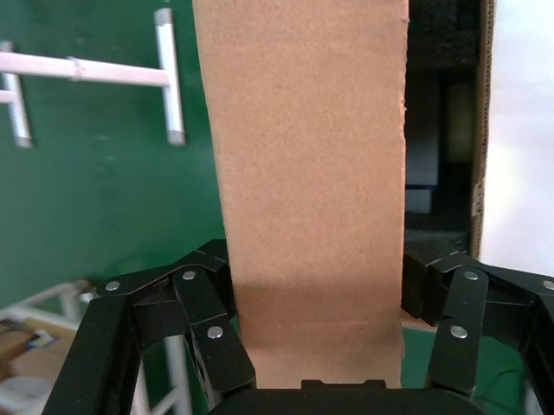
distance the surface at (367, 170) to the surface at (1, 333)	1.988 m
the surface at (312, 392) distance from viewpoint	0.073 m
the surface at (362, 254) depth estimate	0.114 m
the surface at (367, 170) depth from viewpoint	0.106 m
